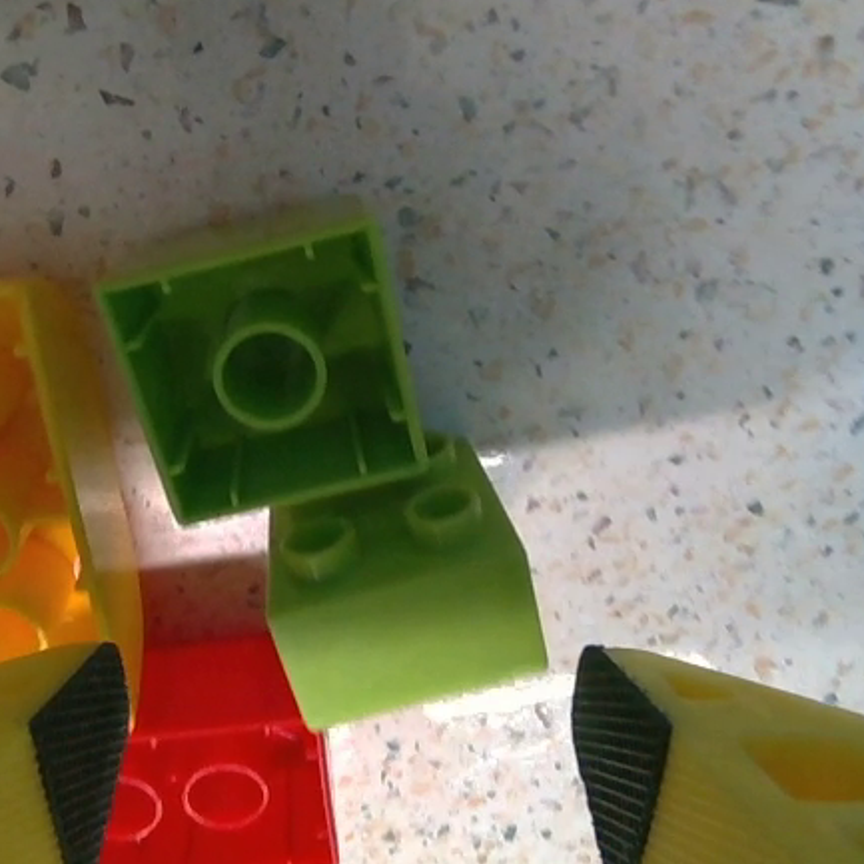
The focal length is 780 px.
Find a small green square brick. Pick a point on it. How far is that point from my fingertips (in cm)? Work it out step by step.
Where the fingertips would meet: at (349, 685), depth ≈ 9.3 cm
Small green square brick: at (404, 605), depth ≈ 9.1 cm
Ahead = object depth - fingertip depth = 9.1 - 9.3 = -0.2 cm
Right of the fingertips ≈ 0.6 cm
Down from the fingertips ≈ -1.0 cm
Straight-line distance = sqrt(ahead^2 + right^2 + down^2) = sqrt((-0.2)^2 + 0.6^2 + (-1.0)^2) = 1.2 cm
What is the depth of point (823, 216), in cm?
11.0
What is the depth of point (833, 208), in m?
0.109
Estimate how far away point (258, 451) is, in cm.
9.7
